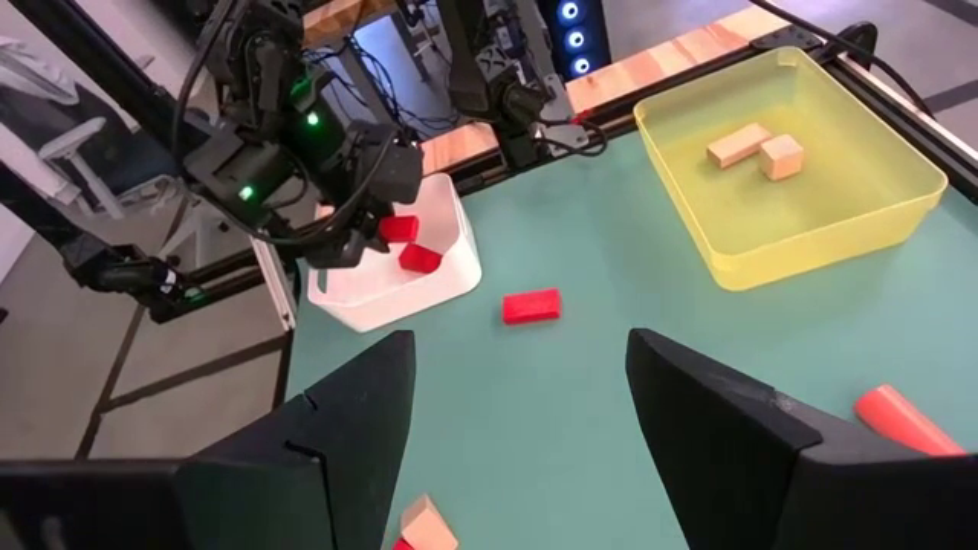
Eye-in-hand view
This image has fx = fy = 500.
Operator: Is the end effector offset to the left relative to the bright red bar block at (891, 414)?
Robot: Yes.
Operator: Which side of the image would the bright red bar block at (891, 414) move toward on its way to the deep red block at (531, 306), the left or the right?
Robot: Left.
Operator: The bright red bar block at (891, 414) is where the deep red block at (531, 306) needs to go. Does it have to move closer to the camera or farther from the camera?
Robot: Closer.
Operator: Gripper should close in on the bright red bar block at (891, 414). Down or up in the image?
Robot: Down.
